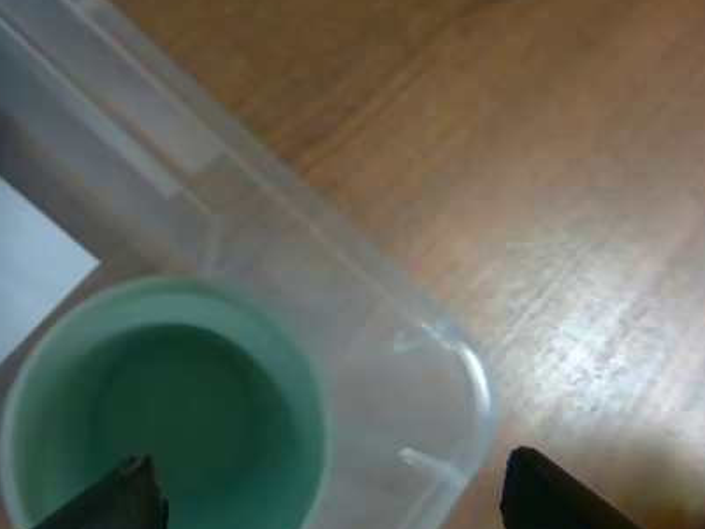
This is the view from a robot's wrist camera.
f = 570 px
Sighting down the gripper, is the green cup @ <218, 424> within 4 centimeters of that line? (yes/no)
No
